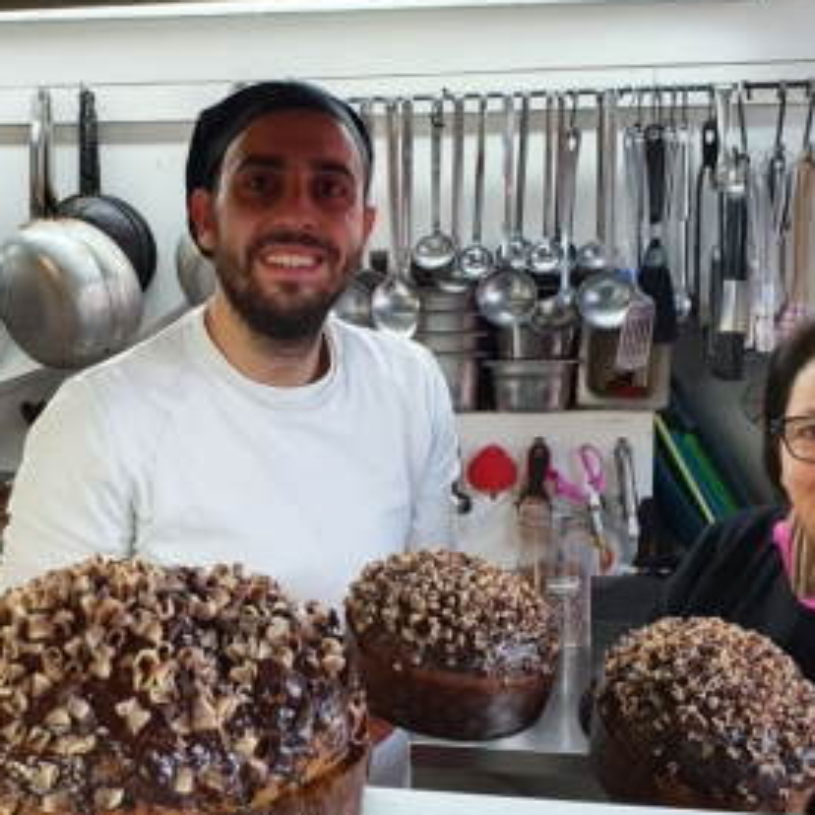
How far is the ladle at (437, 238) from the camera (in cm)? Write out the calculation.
Endpoints: (447, 91), (425, 273)
Real span ≈ 38.1 cm
Apparent span = sqrt((447 - 425)^2 + (273 - 91)^2) = 183 px
Focal length ≈ 1090 px
Depth = focal length * real span / apparent span = 1090 * 38.1 / 183 = 226.9 cm
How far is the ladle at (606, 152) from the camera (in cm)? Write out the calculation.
Endpoints: (600, 90), (599, 270)
Real span ≈ 36.5 cm
Apparent span = sqrt((600 - 599)^2 + (270 - 90)^2) = 180 px
Depth = focal length * real span / apparent span = 1090 * 36.5 / 180 = 221.0 cm
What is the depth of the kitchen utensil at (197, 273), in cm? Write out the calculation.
Endpoints: (180, 236), (206, 301)
Real span ≈ 14.6 cm
Apparent span = sqrt((206 - 180)^2 + (301 - 236)^2) = 70 px
Depth = focal length * real span / apparent span = 1090 * 14.6 / 70 = 227.3 cm
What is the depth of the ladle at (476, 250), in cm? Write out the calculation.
Endpoints: (487, 98), (464, 281)
Real span ≈ 38.3 cm
Apparent span = sqrt((487 - 464)^2 + (281 - 98)^2) = 184 px
Depth = focal length * real span / apparent span = 1090 * 38.3 / 184 = 226.9 cm
